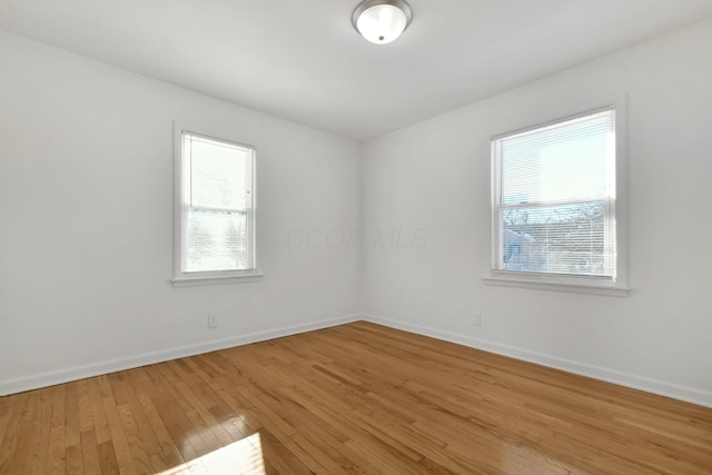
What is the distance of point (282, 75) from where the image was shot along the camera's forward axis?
3.07 metres

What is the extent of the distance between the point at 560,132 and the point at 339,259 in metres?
3.06

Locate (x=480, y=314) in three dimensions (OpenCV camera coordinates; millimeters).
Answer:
(1383, 856, 3592)

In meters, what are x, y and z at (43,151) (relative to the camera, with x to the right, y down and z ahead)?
(-2.52, -0.69, 2.61)

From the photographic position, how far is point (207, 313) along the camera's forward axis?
347 cm

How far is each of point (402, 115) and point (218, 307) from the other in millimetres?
3143

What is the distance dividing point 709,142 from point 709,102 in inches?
11.5

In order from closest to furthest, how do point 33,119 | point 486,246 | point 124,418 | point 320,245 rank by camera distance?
point 124,418 → point 33,119 → point 486,246 → point 320,245

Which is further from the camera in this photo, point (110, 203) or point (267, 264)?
point (267, 264)

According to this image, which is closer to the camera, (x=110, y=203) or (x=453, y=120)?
(x=110, y=203)

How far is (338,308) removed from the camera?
15.5 ft

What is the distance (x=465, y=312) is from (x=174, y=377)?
9.87 ft

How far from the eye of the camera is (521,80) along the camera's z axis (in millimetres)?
3182

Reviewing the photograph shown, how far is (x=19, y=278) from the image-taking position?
2.51 m

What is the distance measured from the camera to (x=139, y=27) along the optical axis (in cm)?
242

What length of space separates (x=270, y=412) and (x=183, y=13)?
9.35 ft

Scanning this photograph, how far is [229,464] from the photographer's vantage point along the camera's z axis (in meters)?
1.69

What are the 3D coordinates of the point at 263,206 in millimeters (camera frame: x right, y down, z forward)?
(-1130, -379, 3918)

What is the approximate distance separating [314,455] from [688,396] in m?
2.74

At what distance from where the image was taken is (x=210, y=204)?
3520 millimetres

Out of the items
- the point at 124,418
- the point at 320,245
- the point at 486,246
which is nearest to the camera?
the point at 124,418

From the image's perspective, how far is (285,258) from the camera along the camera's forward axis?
4.14 metres

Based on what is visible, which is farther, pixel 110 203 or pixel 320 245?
pixel 320 245
